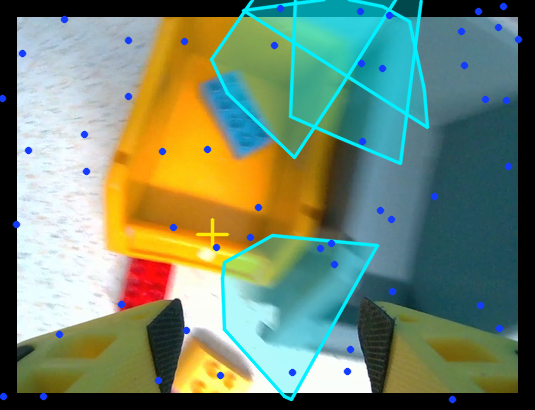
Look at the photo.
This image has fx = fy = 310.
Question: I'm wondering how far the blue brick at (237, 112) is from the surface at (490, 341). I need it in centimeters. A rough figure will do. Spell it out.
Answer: Twenty-one centimetres.

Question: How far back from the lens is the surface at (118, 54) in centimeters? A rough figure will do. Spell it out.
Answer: Twenty-four centimetres.

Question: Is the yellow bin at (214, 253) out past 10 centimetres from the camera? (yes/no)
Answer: Yes.

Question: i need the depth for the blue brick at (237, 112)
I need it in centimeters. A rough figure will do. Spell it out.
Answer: Twenty-four centimetres.

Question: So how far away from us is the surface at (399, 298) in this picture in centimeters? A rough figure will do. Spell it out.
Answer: Twenty-nine centimetres.

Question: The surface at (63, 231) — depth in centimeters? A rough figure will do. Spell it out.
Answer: Twenty-two centimetres.

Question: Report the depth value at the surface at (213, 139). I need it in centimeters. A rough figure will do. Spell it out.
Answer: Twenty-five centimetres.

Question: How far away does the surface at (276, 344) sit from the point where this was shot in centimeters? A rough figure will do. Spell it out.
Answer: Twenty-one centimetres.

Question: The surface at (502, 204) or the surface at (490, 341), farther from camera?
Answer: The surface at (502, 204).

